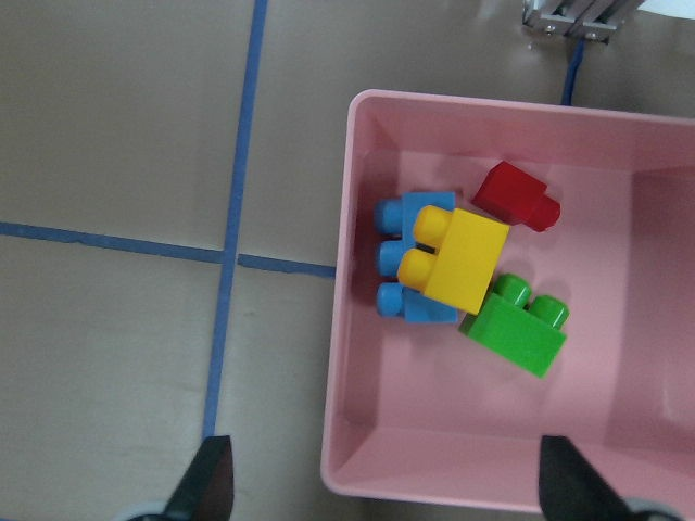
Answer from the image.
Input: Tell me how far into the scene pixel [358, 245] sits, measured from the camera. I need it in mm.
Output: 394mm from the camera.
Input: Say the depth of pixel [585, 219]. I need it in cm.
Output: About 39.4cm.
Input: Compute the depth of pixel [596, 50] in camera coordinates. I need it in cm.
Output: It's roughly 39.5cm from the lens.
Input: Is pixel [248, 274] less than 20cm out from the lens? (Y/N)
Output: N.
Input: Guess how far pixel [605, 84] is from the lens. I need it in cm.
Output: Pixel [605, 84] sits about 39.5cm away.
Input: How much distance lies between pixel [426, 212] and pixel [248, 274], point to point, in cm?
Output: They're about 15.0cm apart.
